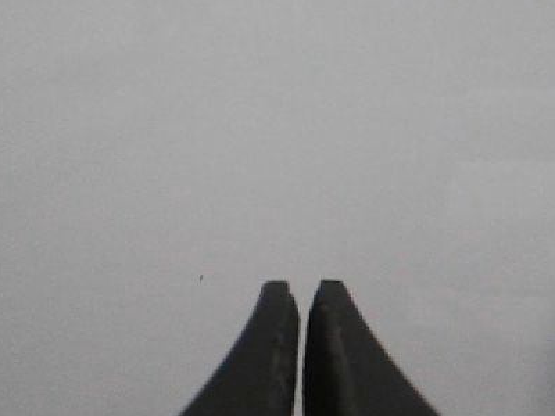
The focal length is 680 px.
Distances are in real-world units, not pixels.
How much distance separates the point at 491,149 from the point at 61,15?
0.574 feet

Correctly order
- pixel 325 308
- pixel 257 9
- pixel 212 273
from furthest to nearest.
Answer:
1. pixel 212 273
2. pixel 257 9
3. pixel 325 308

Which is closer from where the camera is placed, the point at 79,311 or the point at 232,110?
the point at 232,110

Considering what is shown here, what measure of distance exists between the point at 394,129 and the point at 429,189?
2.9cm

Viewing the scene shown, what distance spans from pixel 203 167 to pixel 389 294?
0.313 ft

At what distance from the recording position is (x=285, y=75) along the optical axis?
262 millimetres

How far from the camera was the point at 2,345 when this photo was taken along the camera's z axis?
0.318 m

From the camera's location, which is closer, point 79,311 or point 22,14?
point 22,14

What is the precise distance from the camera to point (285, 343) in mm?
93

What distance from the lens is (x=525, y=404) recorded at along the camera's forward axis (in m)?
0.306

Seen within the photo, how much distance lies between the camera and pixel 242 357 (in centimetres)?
8.9

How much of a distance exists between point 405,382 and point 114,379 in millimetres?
256

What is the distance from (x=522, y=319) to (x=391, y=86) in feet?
0.378

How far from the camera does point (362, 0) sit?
250 mm

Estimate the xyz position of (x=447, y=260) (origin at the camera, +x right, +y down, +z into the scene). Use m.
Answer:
(0.071, 0.021, 0.286)

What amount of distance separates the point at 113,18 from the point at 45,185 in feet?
0.249

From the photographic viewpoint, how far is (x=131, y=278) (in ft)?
0.990

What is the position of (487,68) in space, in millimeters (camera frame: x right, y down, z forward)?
(81, -53, 256)

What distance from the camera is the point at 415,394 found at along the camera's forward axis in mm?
83

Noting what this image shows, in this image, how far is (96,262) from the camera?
30.0cm

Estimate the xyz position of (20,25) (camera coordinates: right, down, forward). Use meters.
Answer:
(-0.099, -0.070, 0.263)

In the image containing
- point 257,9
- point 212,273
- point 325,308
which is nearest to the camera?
point 325,308

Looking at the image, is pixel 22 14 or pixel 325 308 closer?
pixel 325 308
